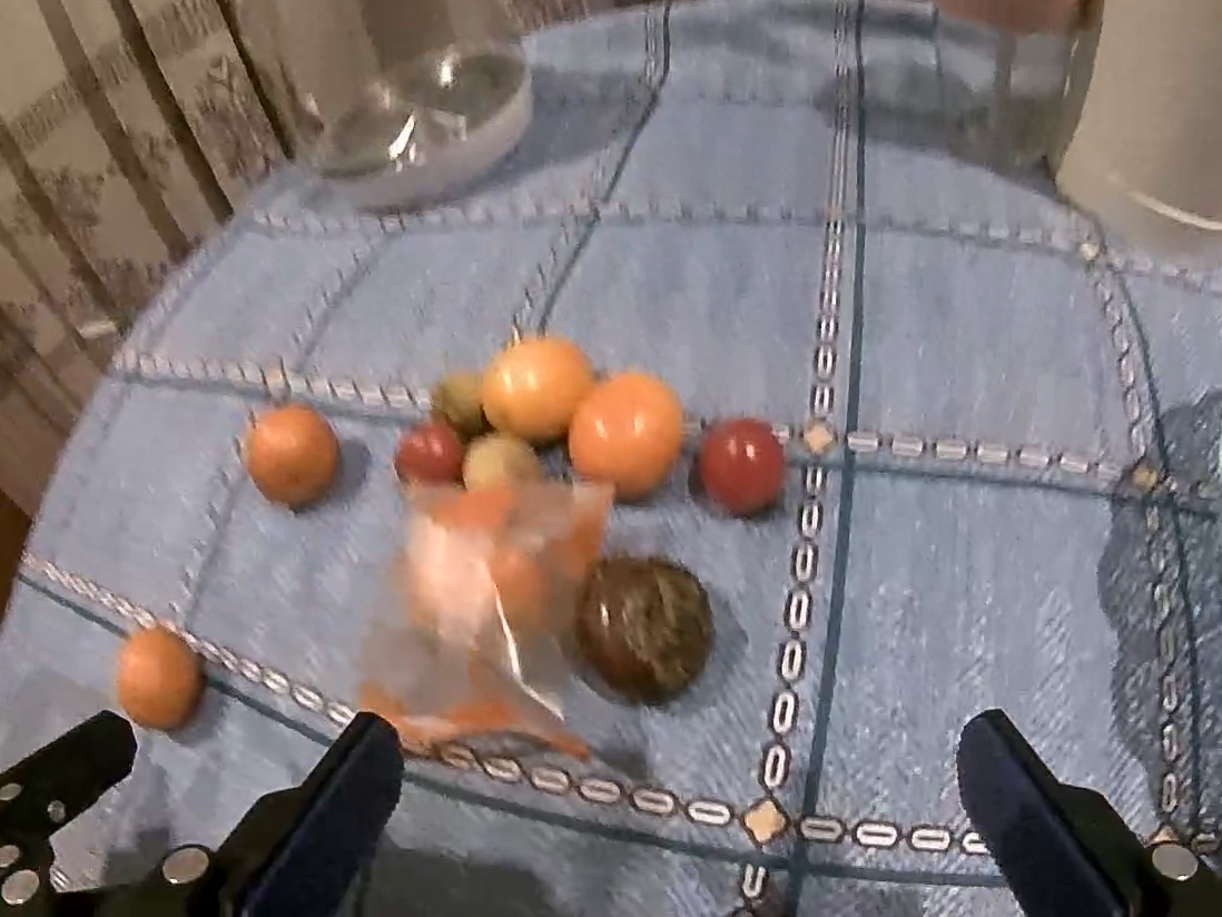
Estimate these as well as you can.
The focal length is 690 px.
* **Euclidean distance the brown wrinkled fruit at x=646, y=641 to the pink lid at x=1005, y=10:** 0.311 meters
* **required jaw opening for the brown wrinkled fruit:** 0.040 meters
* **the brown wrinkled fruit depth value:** 0.187 meters
